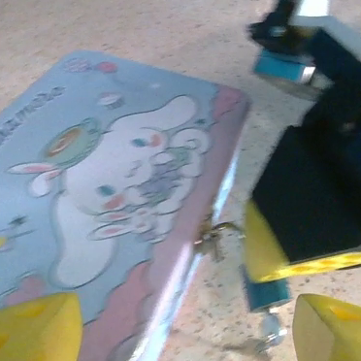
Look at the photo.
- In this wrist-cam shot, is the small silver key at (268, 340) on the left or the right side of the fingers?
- right
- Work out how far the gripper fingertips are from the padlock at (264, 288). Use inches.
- about 3.8 in
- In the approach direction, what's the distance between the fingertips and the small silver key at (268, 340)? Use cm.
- about 7.1 cm
